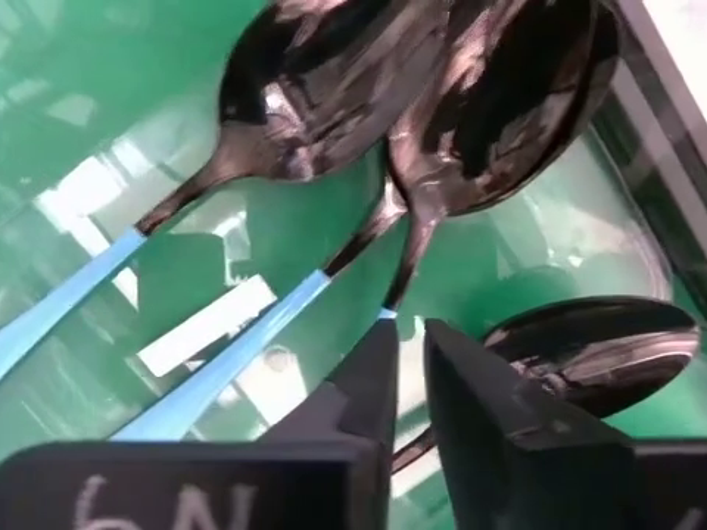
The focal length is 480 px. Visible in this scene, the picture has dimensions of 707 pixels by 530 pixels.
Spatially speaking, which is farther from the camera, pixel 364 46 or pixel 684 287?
pixel 684 287

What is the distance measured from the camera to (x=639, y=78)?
0.417 ft

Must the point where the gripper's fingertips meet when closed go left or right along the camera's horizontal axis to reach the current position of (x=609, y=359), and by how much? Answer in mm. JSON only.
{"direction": "right", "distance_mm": 47}

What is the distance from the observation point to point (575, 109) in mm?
104

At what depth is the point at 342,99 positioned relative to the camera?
0.336ft

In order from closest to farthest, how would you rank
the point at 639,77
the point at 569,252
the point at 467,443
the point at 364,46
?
the point at 467,443
the point at 364,46
the point at 639,77
the point at 569,252

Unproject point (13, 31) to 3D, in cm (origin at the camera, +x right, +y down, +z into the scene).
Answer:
(-8.6, -5.9, 12.5)

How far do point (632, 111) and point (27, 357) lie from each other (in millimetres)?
183

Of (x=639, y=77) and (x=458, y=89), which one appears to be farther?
(x=639, y=77)

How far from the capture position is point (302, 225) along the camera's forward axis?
0.448 ft

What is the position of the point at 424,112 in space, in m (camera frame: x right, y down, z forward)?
(0.016, -0.034, 0.105)

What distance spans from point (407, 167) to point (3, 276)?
0.367 feet

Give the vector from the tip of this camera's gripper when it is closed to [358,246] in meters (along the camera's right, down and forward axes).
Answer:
(-0.014, -0.023, 0.024)

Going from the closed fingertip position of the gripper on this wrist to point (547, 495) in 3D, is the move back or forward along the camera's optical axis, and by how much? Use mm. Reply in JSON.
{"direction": "back", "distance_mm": 58}

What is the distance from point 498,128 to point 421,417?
0.090 meters

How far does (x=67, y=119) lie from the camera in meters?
0.129

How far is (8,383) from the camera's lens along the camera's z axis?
5.38 inches

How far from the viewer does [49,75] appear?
0.416ft

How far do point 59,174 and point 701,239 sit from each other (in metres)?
0.186

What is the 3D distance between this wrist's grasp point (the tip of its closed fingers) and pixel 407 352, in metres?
0.038

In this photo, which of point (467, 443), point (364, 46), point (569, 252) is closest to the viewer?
point (467, 443)

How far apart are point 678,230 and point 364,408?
5.07 inches

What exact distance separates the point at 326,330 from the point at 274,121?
62 mm

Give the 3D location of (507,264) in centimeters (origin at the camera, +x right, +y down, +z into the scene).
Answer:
(4.8, 0.0, 14.6)

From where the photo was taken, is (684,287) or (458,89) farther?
(684,287)

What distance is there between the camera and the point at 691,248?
0.144m

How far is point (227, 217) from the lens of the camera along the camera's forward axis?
0.135 m
